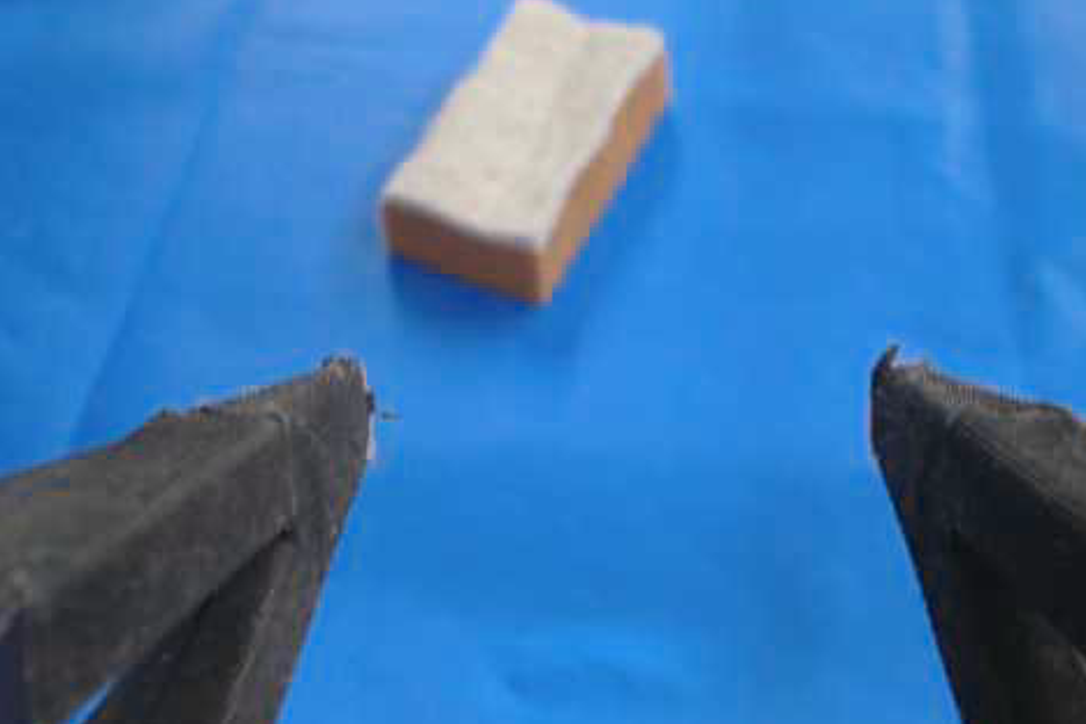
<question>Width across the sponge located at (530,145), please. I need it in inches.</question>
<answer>It's about 2.4 inches across.</answer>
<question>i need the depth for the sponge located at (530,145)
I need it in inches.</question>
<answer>Its depth is about 17.8 inches.</answer>
